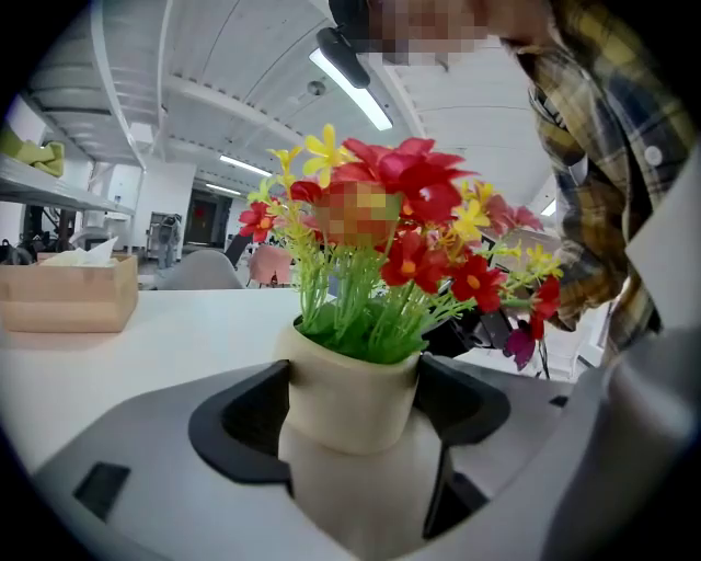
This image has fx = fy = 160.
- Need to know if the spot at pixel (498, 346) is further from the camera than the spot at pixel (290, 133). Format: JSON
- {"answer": false}
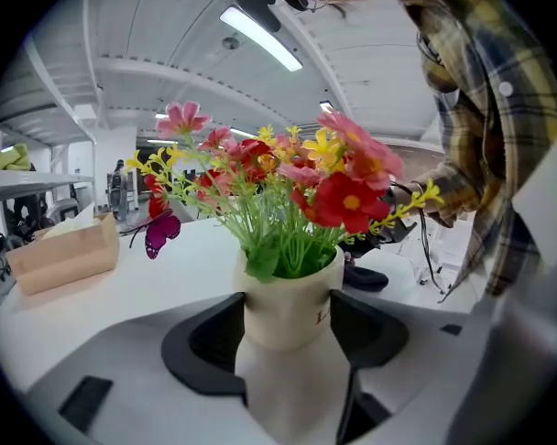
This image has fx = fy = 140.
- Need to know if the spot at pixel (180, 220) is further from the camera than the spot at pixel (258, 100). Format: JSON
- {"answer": false}
